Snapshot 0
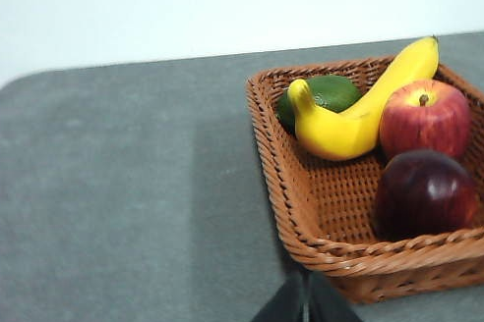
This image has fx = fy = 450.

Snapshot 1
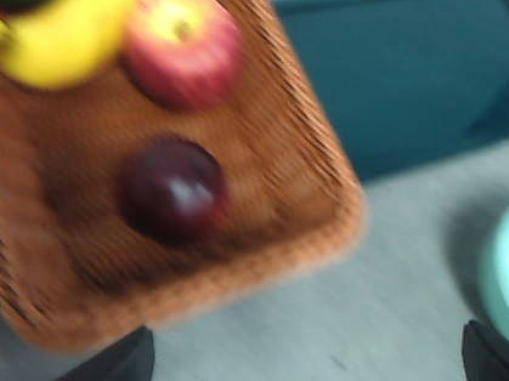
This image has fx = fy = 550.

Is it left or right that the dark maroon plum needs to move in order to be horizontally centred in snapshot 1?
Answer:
right
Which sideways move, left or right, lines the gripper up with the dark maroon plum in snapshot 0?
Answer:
right
